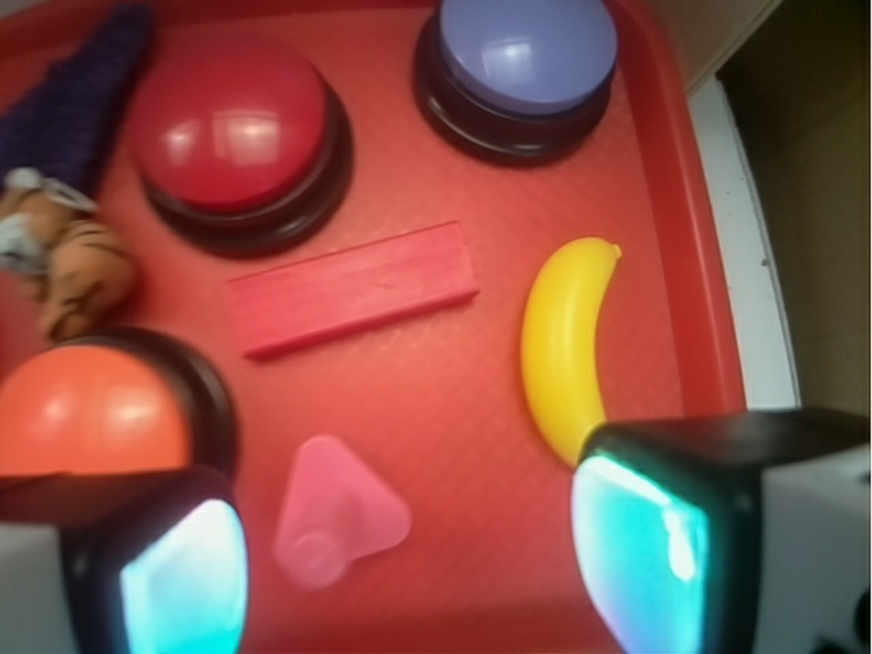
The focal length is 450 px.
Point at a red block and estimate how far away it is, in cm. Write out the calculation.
Location: (353, 289)
Opposite edges: (234, 323), (470, 258)
Size in the image = √((470 - 234)² + (323 - 258)²) = 245 px
Actual size ≈ 9.1 cm
Distance = focal length · actual size / size in the image = 450 · 9.1 / 245 = 16.7 cm
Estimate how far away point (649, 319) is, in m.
0.189
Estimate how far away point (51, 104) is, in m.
0.171
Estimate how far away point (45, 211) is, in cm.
14.5
